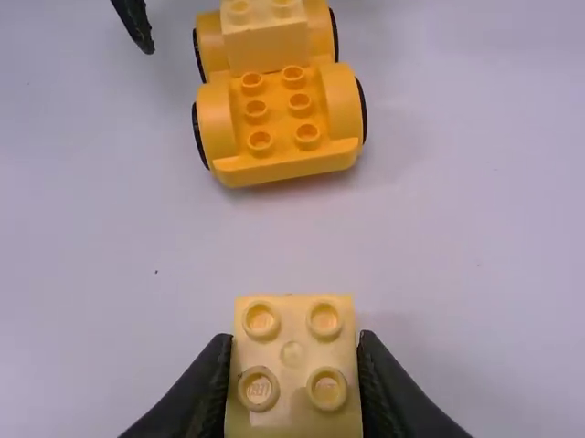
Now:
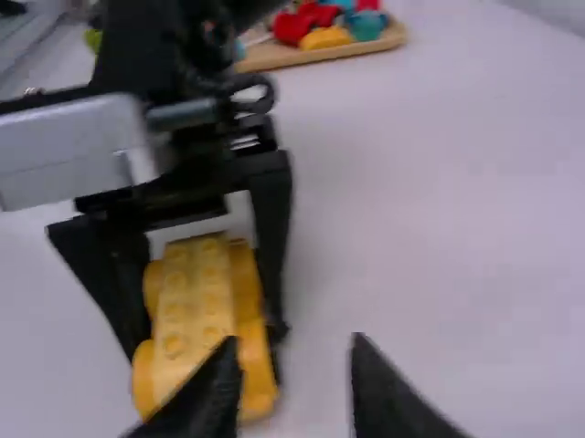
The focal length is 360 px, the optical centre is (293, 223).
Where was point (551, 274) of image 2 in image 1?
out of view
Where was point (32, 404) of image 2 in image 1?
[90, 172]
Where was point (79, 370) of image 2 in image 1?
[137, 142]
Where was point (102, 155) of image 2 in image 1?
out of view
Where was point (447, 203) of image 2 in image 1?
out of view
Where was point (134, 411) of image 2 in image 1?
[213, 174]
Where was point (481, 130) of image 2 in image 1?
out of view
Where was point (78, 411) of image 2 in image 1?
[146, 177]
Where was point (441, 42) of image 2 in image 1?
out of view
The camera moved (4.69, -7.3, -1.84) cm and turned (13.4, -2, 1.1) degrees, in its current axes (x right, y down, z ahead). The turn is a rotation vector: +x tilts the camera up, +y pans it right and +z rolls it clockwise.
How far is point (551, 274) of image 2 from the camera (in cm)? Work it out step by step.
Same point in image 1: out of view, so can't triangulate
Depth ≈ 19.3 cm
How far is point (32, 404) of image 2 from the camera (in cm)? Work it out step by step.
Same point in image 1: (90, 172)
Lens distortion: small
Corrected for the turn = (90, 172) rotated by (-13.4, 2, -1.1) degrees = (107, 260)
Parallax in y = 260 − 404 = -144 px
Pixels from centre = 260 − 223 = 37 px
Depth = (focal length × move down − pixels from centre × move ahead) / parallax = (360 × (-7.3) − 37 × (-1.84)) / (-144) = (-2628 − (-68.08)) / (-144) = -2559.92 / (-144) = 17.8 cm
